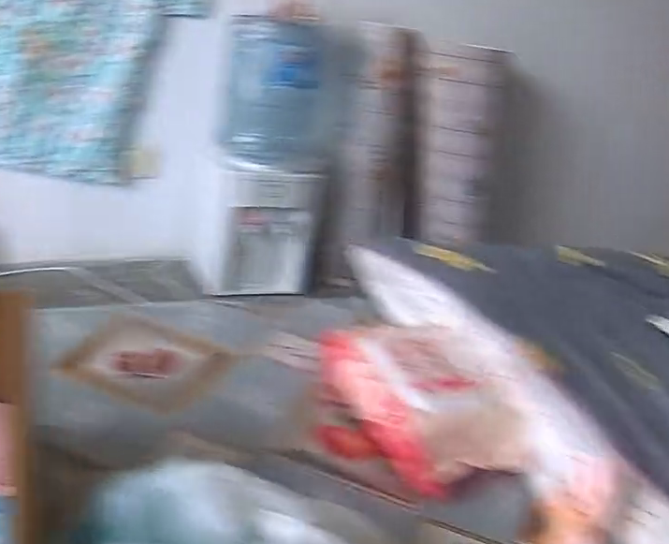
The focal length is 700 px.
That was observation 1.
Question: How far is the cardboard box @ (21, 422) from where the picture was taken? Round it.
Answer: 0.3 m

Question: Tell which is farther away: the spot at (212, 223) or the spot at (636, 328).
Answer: the spot at (212, 223)

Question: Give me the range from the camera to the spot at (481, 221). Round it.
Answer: 2.1 m

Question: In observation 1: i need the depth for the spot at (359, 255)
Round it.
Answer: 0.8 m

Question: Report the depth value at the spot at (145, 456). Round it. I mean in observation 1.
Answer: 0.5 m

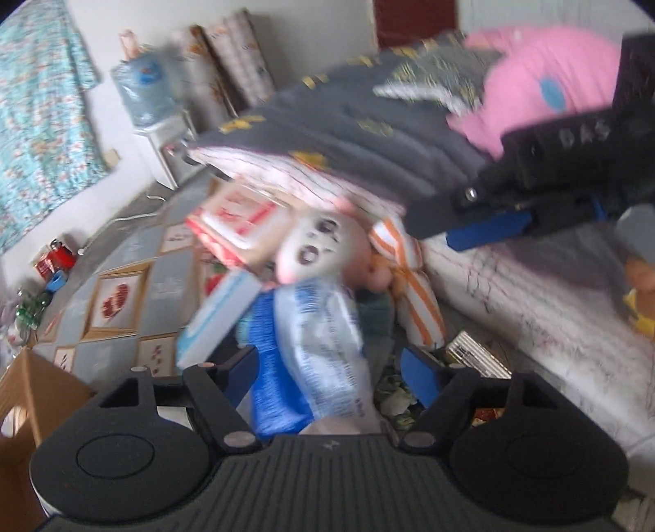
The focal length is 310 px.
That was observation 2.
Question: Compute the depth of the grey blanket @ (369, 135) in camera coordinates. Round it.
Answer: 0.4 m

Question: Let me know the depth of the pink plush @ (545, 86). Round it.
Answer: 0.3 m

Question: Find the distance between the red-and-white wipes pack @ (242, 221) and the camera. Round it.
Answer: 0.3 m

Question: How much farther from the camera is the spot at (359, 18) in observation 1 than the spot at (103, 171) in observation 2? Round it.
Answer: 0.7 m

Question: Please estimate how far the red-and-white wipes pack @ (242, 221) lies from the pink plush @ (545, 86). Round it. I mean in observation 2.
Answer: 0.4 m

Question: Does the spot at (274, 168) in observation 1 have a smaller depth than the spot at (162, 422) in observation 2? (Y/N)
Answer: N

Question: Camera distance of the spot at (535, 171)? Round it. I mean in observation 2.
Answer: 0.1 m

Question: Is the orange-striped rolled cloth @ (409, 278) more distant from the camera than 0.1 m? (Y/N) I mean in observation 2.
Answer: Y

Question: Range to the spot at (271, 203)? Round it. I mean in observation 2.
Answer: 0.3 m

